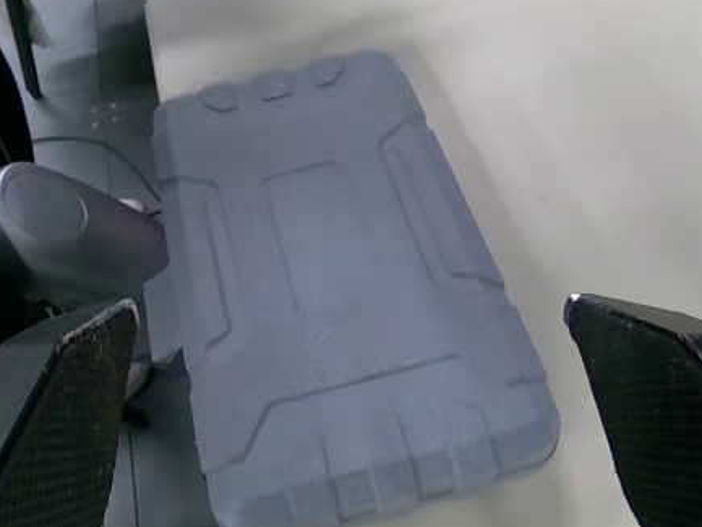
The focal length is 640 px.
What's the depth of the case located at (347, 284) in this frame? That's 21.5 cm.
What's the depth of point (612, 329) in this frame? That's 9.3 cm.
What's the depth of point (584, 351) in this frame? That's 10.2 cm.
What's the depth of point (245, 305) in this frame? That's 21.5 cm.
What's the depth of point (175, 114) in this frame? That's 27.0 cm.
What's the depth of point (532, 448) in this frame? That's 19.0 cm.
